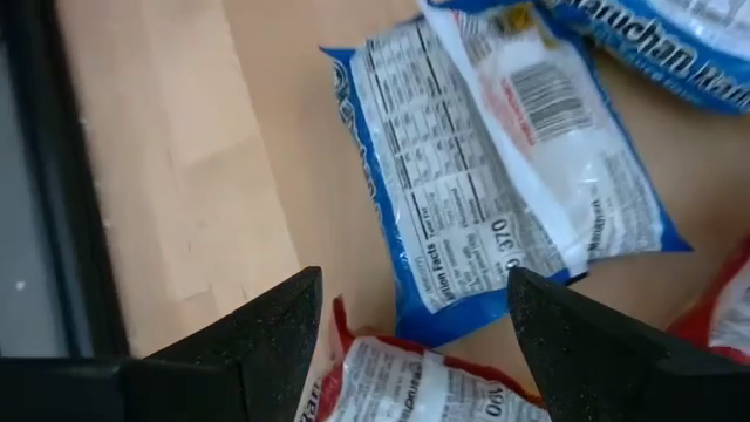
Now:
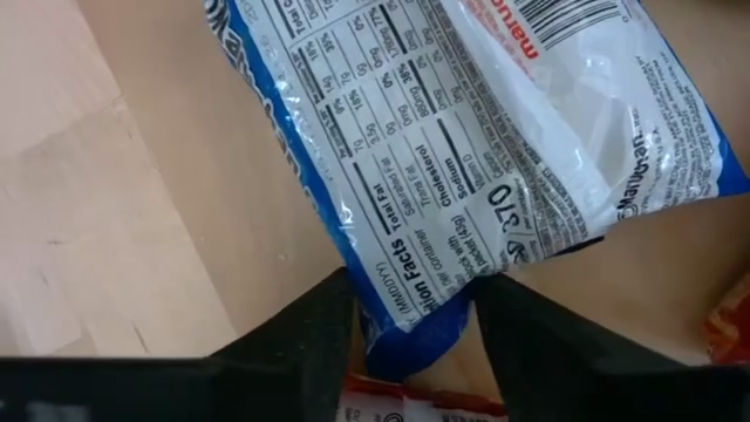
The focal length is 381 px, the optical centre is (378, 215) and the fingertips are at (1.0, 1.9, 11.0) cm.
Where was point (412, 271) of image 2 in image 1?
[437, 265]
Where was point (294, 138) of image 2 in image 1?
[376, 172]
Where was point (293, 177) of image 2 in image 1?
[366, 200]
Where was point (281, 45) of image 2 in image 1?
[379, 116]
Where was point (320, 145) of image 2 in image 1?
[392, 178]
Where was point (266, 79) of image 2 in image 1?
[365, 134]
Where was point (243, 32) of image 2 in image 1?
[356, 104]
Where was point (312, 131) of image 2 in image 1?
[389, 169]
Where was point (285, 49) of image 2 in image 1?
[381, 119]
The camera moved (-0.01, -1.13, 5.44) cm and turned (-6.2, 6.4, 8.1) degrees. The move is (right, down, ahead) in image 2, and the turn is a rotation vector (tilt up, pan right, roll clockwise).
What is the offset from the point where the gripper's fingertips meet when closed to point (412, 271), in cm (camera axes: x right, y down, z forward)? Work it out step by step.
Match in image 1: (437, 265)
Lens distortion: small
Without the rotation = (437, 265) rotated by (6.2, -6.4, -8.1) degrees = (397, 218)
Disparity in y = 218 − 271 = -53 px
Pixels from centre = 218 − 215 = 3 px
Depth = (focal length × move down − pixels from centre × move ahead) ÷ disparity = (381 × (-1.13) − 3 × 5.44) ÷ (-53) = (-430.53 − 16.32) ÷ (-53) = -446.85 ÷ (-53) = 8.4 cm
Right of the camera = (x − centre x) × depth ÷ focal length = (412 − 378) × 8.4 ÷ 381 = 0.7 cm
Down from the camera = (y − centre y) × depth ÷ focal length = (271 − 215) × 8.4 ÷ 381 = 1.2 cm
From the fingertips = (right, down, depth) − fingertips = (0.7, 1.2, 8.4) − (1.0, 1.9, 11.0) = (-0.3, -0.7, -2.6) cm
Would closing now pinch that exact spot? maybe
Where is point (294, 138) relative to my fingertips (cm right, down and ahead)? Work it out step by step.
Match in image 1: (376, 172)
Lens distortion: small
Without the rotation = (376, 172) rotated by (6.2, -6.4, -8.1) degrees = (324, 133)
Disparity in x = 324 − 294 = 30 px
Pixels from centre = 324 − 378 = -54 px
Depth = (focal length × move right − pixels from centre × move ahead) ÷ disparity = (381 × (-0.01) − (-54) × 5.44) ÷ 30 = (-3.81 − (-293.76)) ÷ 30 = 289.95 ÷ 30 = 9.7 cm
Right of the camera = (x − centre x) × depth ÷ focal length = (294 − 378) × 9.7 ÷ 381 = -2.1 cm
Down from the camera = (y − centre y) × depth ÷ focal length = (138 − 215) × 9.7 ÷ 381 = -2.0 cm
From the fingertips = (right, down, depth) − fingertips = (-2.1, -2.0, 9.7) − (1.0, 1.9, 11.0) = (-3.1, -3.9, -1.3) cm
Would closing now pinch that exact spot? no
